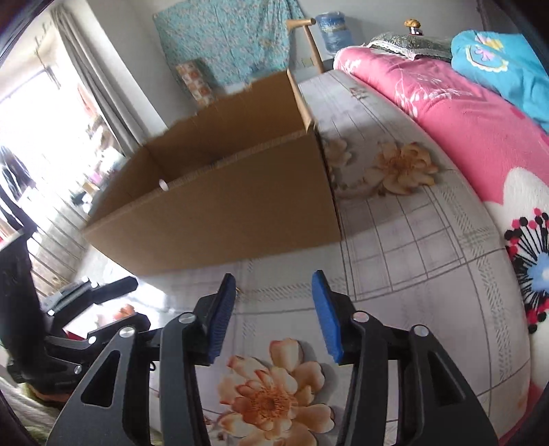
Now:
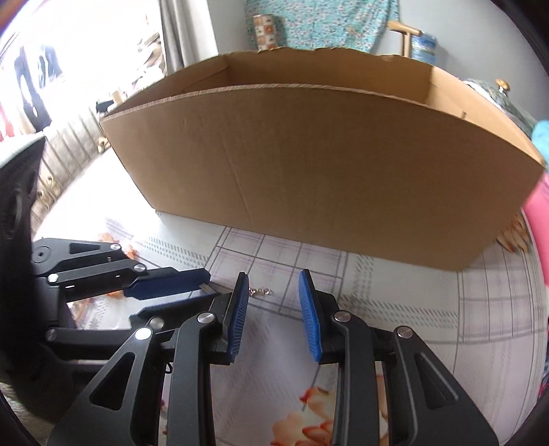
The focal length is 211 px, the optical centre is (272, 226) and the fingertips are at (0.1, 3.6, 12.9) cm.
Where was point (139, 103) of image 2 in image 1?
[102, 214]
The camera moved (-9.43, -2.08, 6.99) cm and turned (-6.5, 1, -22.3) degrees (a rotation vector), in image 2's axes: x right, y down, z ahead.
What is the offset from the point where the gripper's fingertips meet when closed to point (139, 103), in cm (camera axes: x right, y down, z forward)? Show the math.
Same point in image 1: (102, 214)
Lens distortion: too large to triangulate
Estimated depth ≈ 14.4 cm
Right of the camera ≈ -12.6 cm
Down from the camera ≈ -11.7 cm
Offset = (right, down, depth) - fingertips = (-12.6, -11.7, 14.4) - (0.1, 3.6, 12.9) = (-12.7, -15.3, 1.5) cm
Between the fingers? no
